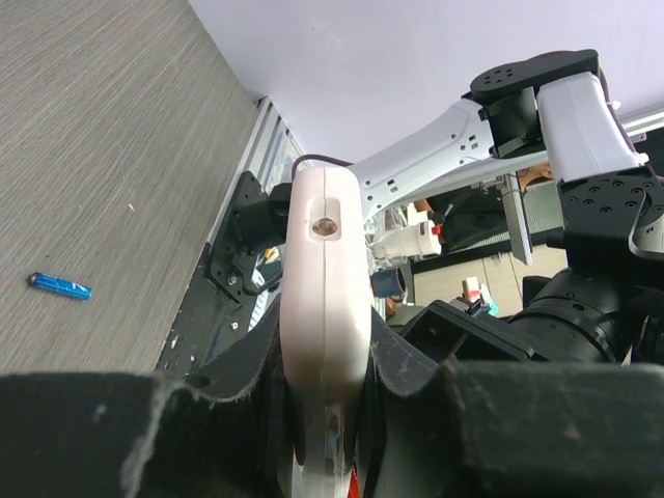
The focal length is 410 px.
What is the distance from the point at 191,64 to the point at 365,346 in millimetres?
577

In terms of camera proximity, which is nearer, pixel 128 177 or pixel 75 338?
pixel 75 338

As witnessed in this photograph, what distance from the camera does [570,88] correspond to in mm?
387

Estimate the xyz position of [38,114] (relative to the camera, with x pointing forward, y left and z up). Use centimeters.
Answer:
(33.1, 24.2, 11.2)

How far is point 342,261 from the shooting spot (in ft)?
0.267

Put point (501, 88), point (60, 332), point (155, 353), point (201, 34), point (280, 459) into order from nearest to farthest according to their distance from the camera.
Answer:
point (280, 459) < point (60, 332) < point (155, 353) < point (501, 88) < point (201, 34)

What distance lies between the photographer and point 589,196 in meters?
0.272

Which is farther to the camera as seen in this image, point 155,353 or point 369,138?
point 369,138

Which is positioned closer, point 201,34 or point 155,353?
point 155,353

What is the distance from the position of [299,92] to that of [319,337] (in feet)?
2.351

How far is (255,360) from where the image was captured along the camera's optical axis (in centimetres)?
9.0

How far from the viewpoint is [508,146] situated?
46.3 centimetres

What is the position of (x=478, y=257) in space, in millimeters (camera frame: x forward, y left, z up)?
(4013, -1440, -66)

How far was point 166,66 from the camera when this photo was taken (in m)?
0.499

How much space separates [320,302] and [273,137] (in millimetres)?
683

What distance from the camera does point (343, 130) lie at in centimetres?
78.2

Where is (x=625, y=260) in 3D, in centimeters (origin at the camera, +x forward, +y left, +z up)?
(24.0, -17.4, -0.6)

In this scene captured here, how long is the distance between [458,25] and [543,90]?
11.46 inches

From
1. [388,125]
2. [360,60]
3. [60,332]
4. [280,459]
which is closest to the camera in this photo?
[280,459]

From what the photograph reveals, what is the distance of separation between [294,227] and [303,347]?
0.029 metres

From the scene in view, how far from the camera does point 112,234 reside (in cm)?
36.6

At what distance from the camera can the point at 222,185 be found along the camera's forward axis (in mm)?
543

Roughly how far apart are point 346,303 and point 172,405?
42mm
